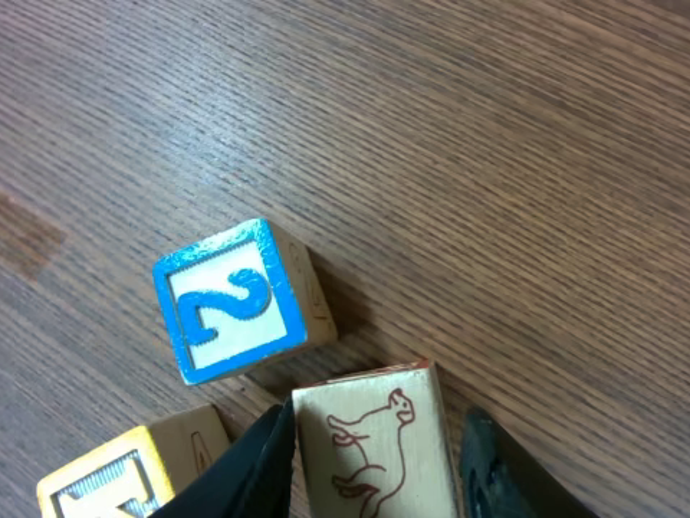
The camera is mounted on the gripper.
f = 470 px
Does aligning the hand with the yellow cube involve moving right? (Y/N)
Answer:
N
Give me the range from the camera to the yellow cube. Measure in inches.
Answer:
4 inches
